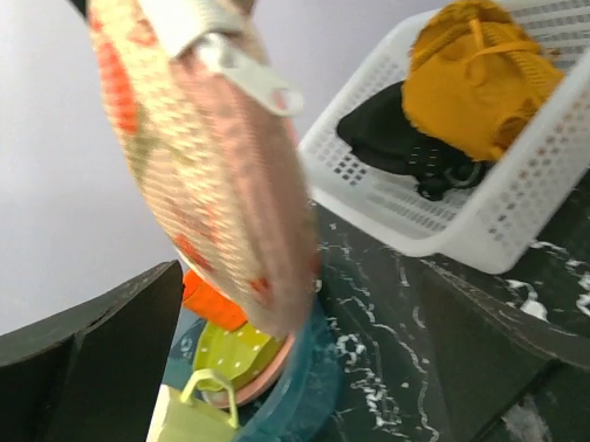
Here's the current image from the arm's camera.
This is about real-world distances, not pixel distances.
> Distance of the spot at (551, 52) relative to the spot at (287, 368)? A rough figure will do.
About 367 millimetres apart.
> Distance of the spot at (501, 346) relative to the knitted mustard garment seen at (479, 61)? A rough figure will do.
About 403 millimetres apart.
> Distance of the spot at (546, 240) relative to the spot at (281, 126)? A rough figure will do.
About 329 millimetres apart.
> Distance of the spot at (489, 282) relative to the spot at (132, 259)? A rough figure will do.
About 541 millimetres apart.
